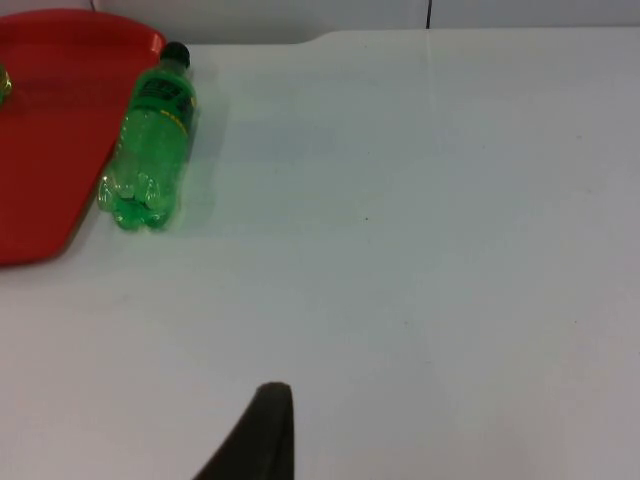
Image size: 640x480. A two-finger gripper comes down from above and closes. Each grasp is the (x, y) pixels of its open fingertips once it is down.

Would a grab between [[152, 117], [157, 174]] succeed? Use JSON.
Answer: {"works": false, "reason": "too_narrow"}

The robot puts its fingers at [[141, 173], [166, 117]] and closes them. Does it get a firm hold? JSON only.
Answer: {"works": false, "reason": "too_narrow"}

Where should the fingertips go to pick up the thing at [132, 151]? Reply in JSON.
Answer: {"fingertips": [[112, 141], [197, 147]]}

